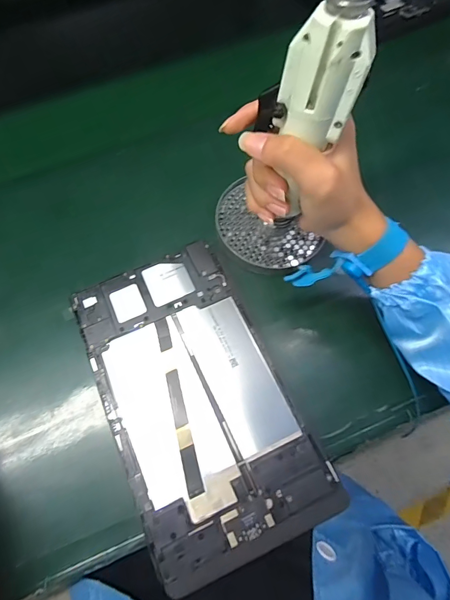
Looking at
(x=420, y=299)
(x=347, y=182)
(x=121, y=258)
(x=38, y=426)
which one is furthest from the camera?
(x=121, y=258)

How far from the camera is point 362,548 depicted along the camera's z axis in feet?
1.602

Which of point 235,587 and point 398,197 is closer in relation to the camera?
point 235,587

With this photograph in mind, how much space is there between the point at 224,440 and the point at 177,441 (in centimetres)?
3.9

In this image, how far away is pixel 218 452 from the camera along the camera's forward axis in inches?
13.21

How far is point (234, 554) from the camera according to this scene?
0.318 metres

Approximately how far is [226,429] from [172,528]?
8.1 cm

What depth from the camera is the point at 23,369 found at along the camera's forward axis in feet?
1.157

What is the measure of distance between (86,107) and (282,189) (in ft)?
1.076

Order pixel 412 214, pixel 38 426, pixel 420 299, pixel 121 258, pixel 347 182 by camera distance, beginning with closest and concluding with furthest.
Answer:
pixel 347 182 < pixel 420 299 < pixel 38 426 < pixel 121 258 < pixel 412 214

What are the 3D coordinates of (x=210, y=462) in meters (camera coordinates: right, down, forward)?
(-0.016, 0.128, 0.334)

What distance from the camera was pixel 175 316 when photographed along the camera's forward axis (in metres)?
0.365

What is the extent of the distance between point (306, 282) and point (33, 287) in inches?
10.78

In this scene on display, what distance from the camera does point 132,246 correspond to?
40.1cm

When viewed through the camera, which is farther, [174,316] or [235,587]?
[235,587]

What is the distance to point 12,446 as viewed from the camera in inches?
13.23

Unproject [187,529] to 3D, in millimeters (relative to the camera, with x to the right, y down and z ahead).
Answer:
(-33, 169, 318)

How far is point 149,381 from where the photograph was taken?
1.138 ft

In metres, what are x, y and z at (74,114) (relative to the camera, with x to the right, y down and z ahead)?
(-0.193, -0.239, 0.430)

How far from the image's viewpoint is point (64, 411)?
34.7 cm

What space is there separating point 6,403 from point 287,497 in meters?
0.255

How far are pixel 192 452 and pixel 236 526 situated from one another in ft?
0.194

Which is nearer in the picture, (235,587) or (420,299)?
(420,299)
